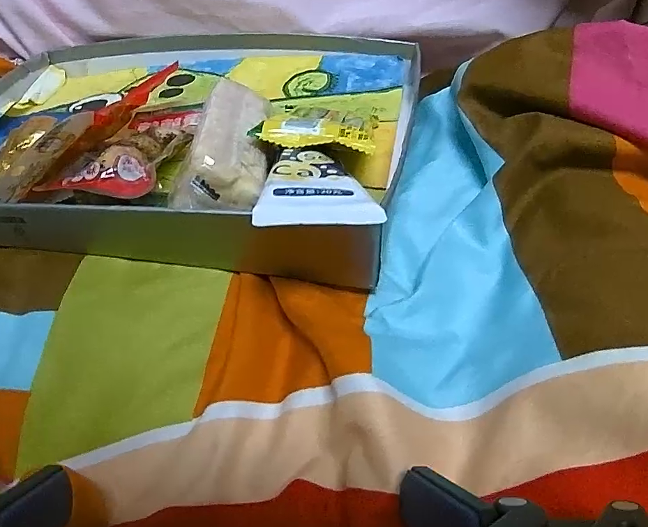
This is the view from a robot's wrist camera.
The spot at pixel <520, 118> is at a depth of 24 centimetres.
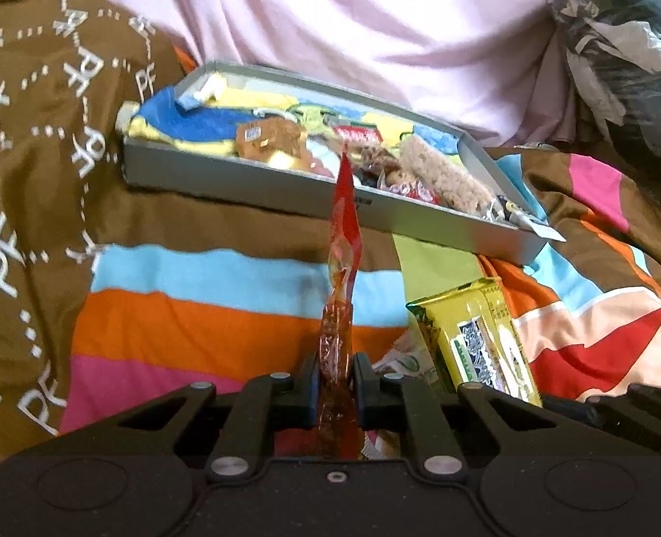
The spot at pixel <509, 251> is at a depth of 28 centimetres.
